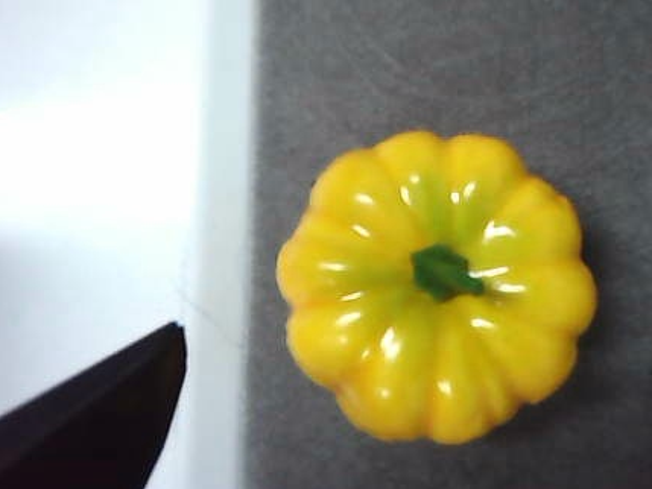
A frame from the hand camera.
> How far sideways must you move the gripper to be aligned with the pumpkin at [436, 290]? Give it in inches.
0.1 in right.
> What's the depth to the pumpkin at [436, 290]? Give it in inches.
6.3 in.
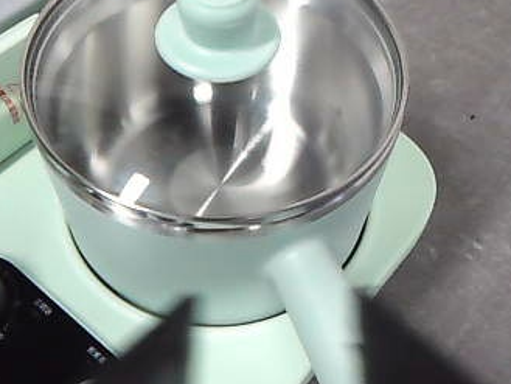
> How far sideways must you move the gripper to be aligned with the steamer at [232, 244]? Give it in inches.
0.6 in left.
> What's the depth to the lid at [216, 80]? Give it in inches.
10.4 in.
